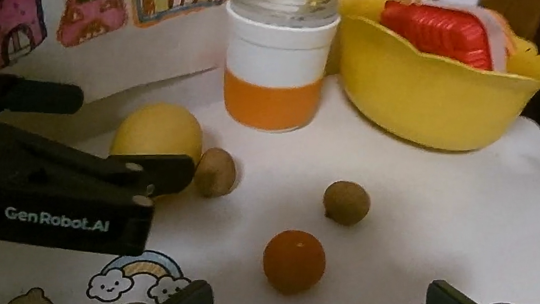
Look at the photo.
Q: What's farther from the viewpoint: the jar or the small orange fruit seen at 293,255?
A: the jar
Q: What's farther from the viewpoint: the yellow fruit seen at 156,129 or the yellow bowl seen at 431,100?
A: the yellow bowl
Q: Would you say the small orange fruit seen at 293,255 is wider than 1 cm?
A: yep
